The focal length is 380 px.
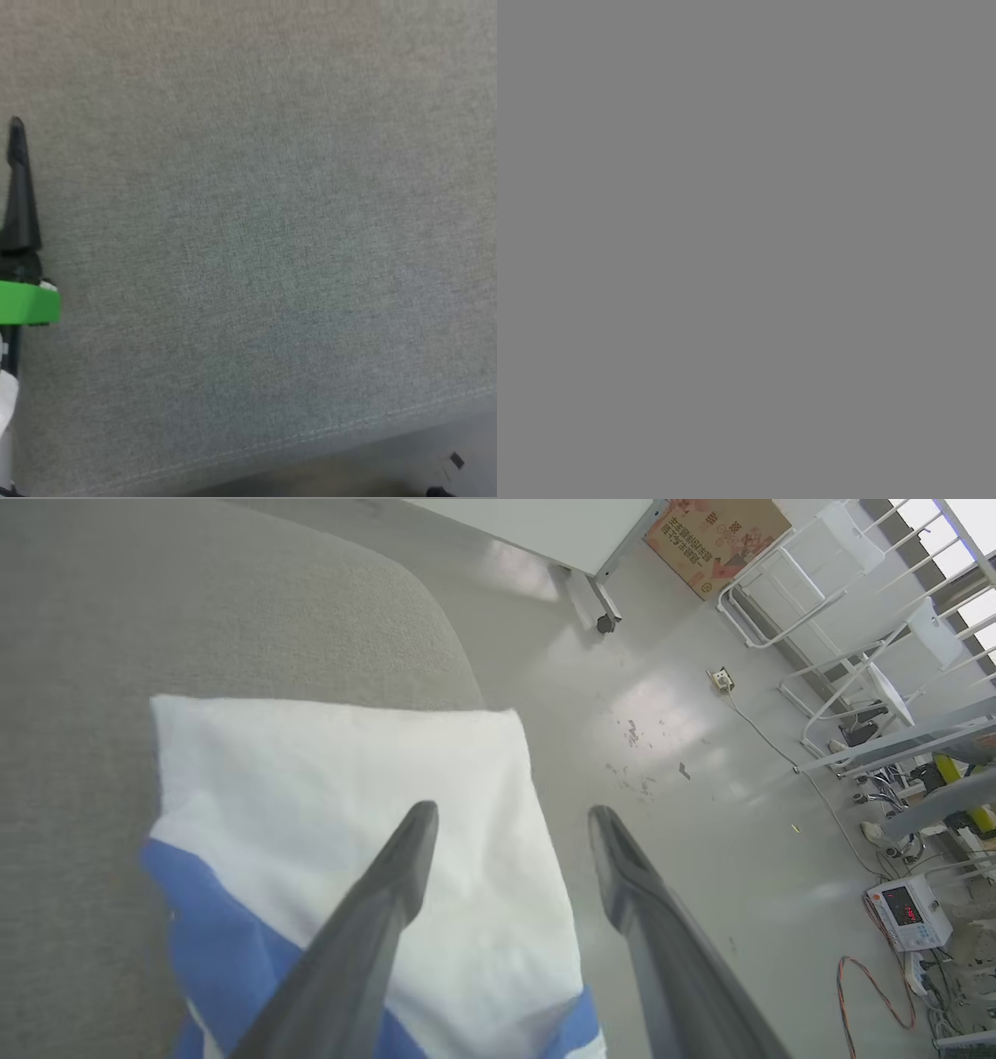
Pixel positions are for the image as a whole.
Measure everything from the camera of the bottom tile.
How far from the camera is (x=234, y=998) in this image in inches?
4.67

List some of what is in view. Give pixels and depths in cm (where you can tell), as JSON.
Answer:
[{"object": "garment", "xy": [327, 794]}, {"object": "white metal rack", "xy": [966, 538]}, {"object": "cardboard box", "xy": [716, 535], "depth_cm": 196.0}]

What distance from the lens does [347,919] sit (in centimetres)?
7.1

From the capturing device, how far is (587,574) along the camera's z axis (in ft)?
4.06

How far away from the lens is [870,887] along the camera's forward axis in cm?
150.9

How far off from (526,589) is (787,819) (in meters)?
1.27

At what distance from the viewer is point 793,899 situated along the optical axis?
1196mm

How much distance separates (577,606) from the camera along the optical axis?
1354 mm

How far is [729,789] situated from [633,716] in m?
0.45

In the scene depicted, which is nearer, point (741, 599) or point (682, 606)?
point (682, 606)

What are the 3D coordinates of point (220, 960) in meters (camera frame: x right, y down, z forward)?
(-0.089, 0.058, 0.120)

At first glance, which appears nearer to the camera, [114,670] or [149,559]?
[114,670]

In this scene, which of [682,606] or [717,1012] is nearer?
[717,1012]

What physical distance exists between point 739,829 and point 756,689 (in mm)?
1062

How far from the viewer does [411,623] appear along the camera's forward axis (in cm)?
33.0

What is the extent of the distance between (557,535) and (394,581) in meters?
0.92

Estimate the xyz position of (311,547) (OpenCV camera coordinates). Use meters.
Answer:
(-0.150, -0.185, 0.301)

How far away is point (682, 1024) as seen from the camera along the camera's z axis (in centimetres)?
5.5
